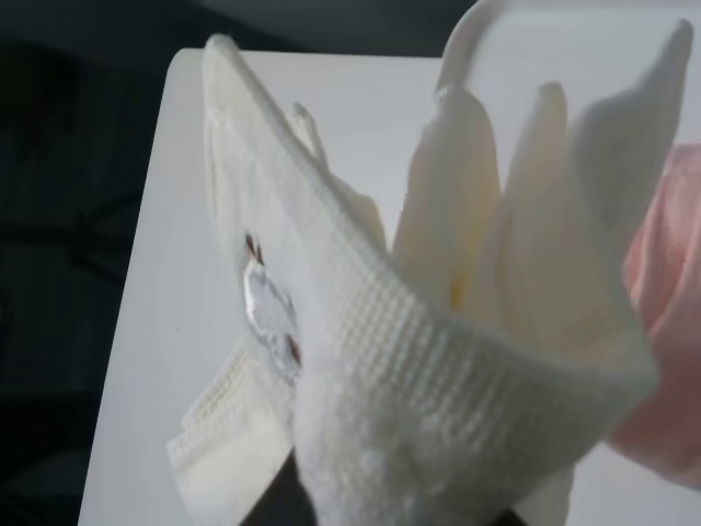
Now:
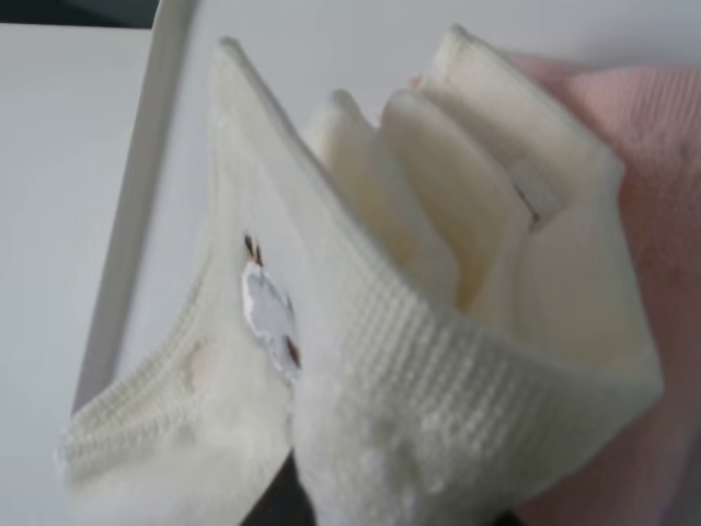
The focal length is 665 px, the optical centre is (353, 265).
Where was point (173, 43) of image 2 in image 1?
[465, 60]
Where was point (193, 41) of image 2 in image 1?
[485, 58]
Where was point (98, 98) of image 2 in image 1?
[383, 105]
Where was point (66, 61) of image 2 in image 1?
[349, 77]
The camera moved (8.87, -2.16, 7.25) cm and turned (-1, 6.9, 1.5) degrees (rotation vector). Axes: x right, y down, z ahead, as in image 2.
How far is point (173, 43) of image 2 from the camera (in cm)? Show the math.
Same point in image 1: (465, 60)
Lens distortion: small
Without the rotation = (465, 60) rotated by (1, -6.9, -1.5) degrees = (379, 48)
Parallax in x = 379 − 173 = 206 px
Pixels from centre = 379 − 353 = 26 px
Depth = (focal length × move right − pixels from centre × move ahead) / parallax = (665 × 8.87 − 26 × 7.25) / 206 = (5898.55 − 188.5) / 206 = 5710.05 / 206 = 27.7 cm
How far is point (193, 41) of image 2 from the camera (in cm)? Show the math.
Same point in image 1: (485, 58)
Lens distortion: small
Without the rotation = (485, 58) rotated by (1, -6.9, -1.5) degrees = (398, 46)
Parallax in x = 398 − 193 = 205 px
Pixels from centre = 398 − 353 = 45 px
Depth = (focal length × move right − pixels from centre × move ahead) / parallax = (665 × 8.87 − 45 × 7.25) / 205 = (5898.55 − 326.25) / 205 = 5572.3 / 205 = 27.2 cm
